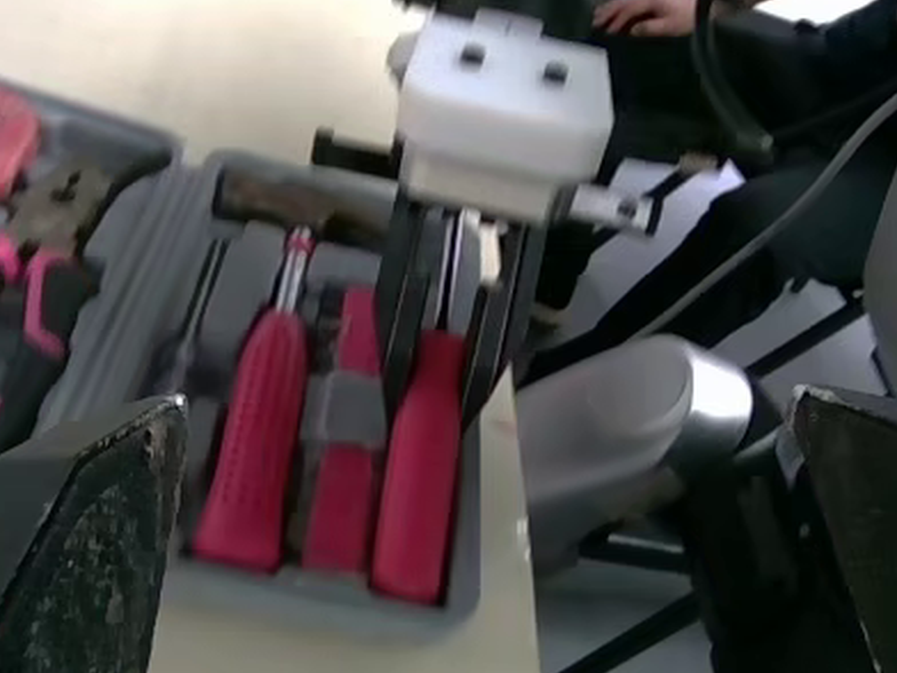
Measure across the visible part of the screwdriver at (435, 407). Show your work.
Actual span ≈ 1.8 cm
Edge pixels: (402, 403), (461, 411)
Apparent span = √((461 - 402)² + (411 - 403)²) = 60 px
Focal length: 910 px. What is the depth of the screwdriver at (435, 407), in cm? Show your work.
Distance from the camera = focal length · actual span / apparent span = 910 · 1.8 / 60 = 27.3 cm
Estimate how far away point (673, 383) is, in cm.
45.2
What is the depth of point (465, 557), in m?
0.25
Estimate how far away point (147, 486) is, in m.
0.09
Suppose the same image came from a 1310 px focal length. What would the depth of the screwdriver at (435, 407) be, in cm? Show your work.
Distance from the camera = focal length · actual span / apparent span = 1310 · 1.8 / 60 = 39.3 cm
